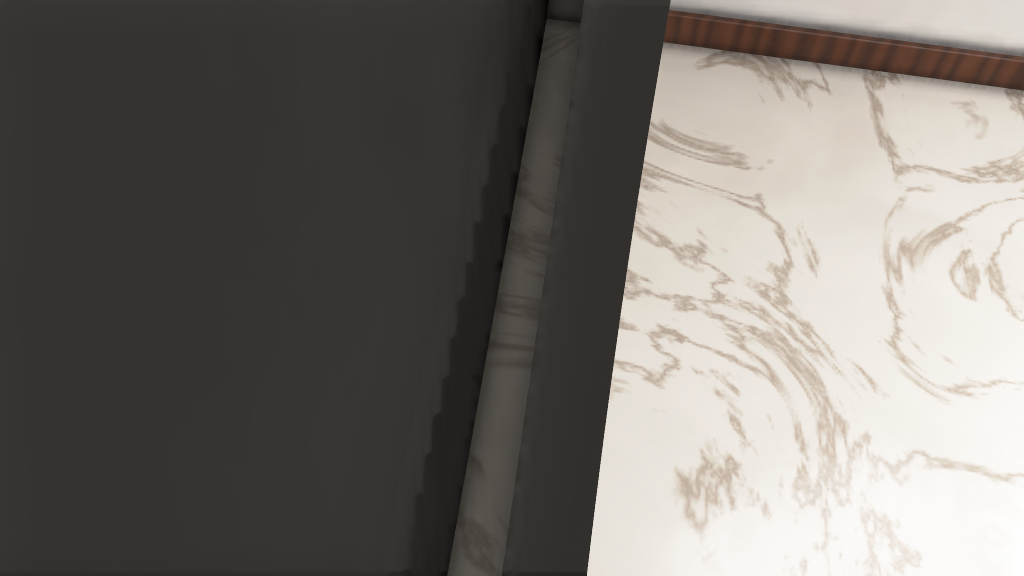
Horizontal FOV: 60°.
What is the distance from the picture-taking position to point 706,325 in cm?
160.8

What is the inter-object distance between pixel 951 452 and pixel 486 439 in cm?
77.8

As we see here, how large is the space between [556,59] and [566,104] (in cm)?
14.5

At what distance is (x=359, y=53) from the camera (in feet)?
1.067

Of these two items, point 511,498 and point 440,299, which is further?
point 511,498

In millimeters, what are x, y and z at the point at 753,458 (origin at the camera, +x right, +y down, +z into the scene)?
(397, 280, 1461)

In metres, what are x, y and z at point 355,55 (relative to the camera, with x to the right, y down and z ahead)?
(-0.056, -0.084, 0.320)

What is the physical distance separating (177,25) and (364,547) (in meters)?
0.383

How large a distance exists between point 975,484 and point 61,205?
1590 mm

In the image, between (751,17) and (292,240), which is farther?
(751,17)

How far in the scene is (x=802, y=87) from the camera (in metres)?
1.992

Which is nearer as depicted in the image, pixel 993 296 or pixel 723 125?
pixel 993 296

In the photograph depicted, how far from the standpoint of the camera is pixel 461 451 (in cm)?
123.7

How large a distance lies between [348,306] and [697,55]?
181.9 centimetres

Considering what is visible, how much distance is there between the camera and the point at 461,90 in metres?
0.646

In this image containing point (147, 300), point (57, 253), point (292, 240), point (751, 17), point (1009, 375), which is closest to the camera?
point (57, 253)

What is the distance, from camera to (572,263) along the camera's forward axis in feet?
0.199

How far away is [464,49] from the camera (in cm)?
62.9

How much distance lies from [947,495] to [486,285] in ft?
2.744

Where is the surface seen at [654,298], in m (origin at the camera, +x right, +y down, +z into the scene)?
(0.262, 0.019, 1.636)

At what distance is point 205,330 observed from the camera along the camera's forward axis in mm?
213

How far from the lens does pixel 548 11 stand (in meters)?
2.064

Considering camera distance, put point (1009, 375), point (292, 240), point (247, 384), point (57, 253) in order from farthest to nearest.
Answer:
point (1009, 375), point (292, 240), point (247, 384), point (57, 253)
